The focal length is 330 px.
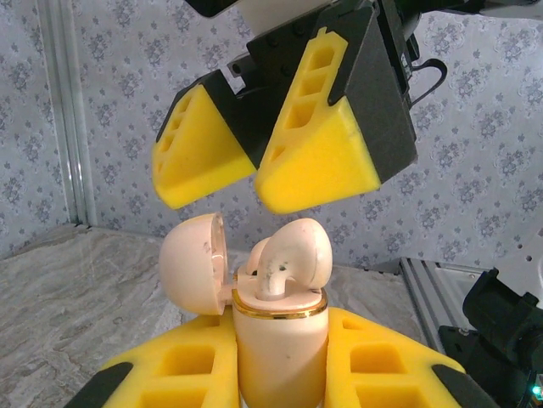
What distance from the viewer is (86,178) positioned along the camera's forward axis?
748 mm

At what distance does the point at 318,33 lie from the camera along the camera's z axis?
0.382 feet

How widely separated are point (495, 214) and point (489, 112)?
201mm

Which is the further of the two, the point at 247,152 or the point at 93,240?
the point at 93,240

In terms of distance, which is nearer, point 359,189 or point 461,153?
point 359,189

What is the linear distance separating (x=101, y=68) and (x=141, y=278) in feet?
1.401

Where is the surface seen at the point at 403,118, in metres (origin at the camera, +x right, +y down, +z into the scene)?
(0.043, -0.027, 0.106)

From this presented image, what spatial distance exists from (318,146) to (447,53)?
61.4 cm

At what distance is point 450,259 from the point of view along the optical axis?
69.3 centimetres

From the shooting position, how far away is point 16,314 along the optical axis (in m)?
0.451

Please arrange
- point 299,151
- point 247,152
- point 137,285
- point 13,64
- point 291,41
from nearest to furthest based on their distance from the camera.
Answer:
point 299,151, point 291,41, point 247,152, point 137,285, point 13,64

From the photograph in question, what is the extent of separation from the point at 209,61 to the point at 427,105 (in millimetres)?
413

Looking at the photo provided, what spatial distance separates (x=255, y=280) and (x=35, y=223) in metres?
0.750

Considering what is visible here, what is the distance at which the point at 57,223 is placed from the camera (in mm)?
724

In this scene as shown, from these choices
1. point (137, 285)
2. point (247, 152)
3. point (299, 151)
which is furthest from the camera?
point (137, 285)

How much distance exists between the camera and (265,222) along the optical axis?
0.723 m

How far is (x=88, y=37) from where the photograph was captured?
0.643m

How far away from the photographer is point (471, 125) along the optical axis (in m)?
0.603

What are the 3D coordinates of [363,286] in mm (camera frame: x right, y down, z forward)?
(169, 147, 599)

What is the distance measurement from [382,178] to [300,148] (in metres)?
0.030

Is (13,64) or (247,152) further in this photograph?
(13,64)

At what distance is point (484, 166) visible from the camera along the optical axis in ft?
2.047

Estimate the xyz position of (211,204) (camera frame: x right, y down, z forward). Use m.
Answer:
(-0.127, 0.001, 0.727)
